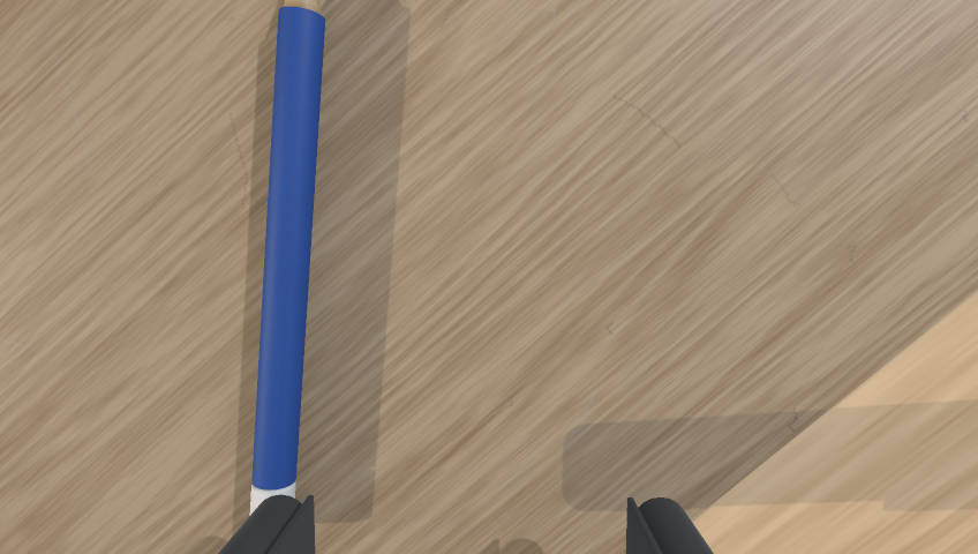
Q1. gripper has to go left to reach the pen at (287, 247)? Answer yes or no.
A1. yes

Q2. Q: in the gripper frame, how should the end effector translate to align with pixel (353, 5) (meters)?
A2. left by 0.028 m, up by 0.113 m

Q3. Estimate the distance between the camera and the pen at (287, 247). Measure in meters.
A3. ~0.115 m

